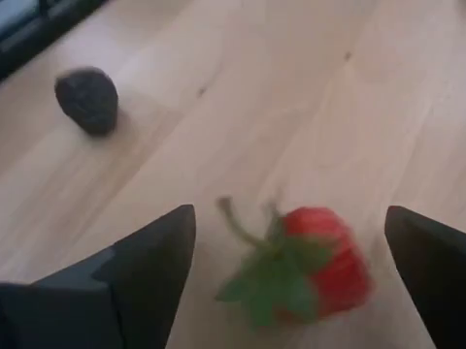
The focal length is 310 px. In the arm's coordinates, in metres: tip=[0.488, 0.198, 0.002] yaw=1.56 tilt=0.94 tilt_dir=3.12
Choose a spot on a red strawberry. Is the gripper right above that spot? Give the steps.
Red strawberry: pixel (319, 261)
Where the gripper would land: (286, 226)
Gap right in the picture ≈ 0.008 m
Gap up in the picture ≈ -0.016 m
Picture right, in the arm's axes = (cos(yaw), sin(yaw)) = (cos(1.56), sin(1.56)) = (0.011, 1.000)
Picture up, in the arm's axes = (-sin(yaw), cos(yaw)) = (-1.000, 0.011)
Move = gap right × picture right + gap up × picture up = 0.008 × (0.011, 1.000) + (-0.016) × (-1.000, 0.011) = (0.016, 0.008) m
Target = tip + move = (0.488, 0.198) + (0.016, 0.008) = (0.504, 0.206) m
Length of the move = √(0.016² + 0.008²) = 0.018 m
Lined up (within 0.02 m)? 0.018 < 0.02, so yes
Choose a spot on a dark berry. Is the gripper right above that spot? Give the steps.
Dark berry: pixel (88, 97)
Where the gripper would land: (286, 226)
Gap right in the picture ≈ -0.078 m
Gap up in the picture ≈ 0.049 m
Picture right, in the arm's axes = (cos(yaw), sin(yaw)) = (cos(1.56), sin(1.56)) = (0.011, 1.000)
Picture up, in the arm's axes = (-sin(yaw), cos(yaw)) = (-1.000, 0.011)
Move = gap right × picture right + gap up × picture up = -0.078 × (0.011, 1.000) + 0.049 × (-1.000, 0.011) = (-0.050, -0.077) m
Target = tip + move = (0.488, 0.198) + (-0.050, -0.077) = (0.438, 0.121) m
Length of the move = √((-0.050)² + (-0.077)²) = 0.092 m
Lined up (within 0.02 m)? 0.092 ≥ 0.02, so no
